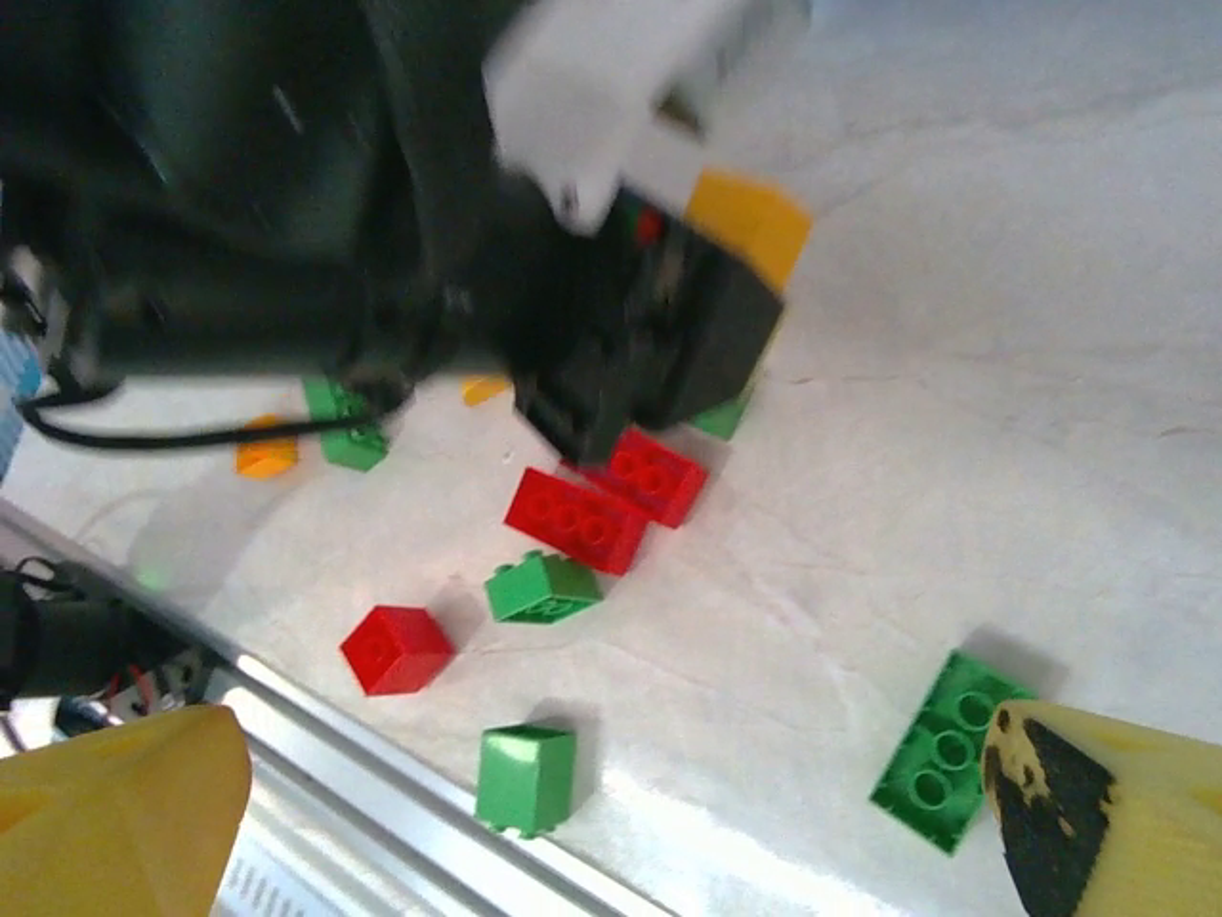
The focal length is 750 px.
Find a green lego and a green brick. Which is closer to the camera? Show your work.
Green lego: pixel (927, 788), depth ≈ 26.7 cm
Green brick: pixel (548, 587), depth ≈ 32.2 cm
Compare the depths: 26.7 < 32.2
Closer: green lego
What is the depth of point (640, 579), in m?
0.354
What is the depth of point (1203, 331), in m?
0.273
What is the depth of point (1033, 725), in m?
0.083
